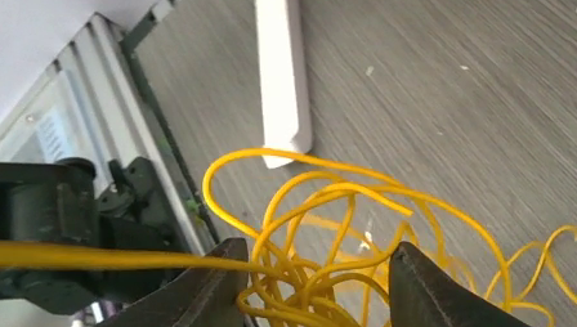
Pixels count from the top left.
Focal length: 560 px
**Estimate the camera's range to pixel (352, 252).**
Approx. 363 mm

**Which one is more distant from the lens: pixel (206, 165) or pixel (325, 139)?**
Pixel (206, 165)

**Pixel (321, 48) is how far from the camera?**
Approx. 429 mm

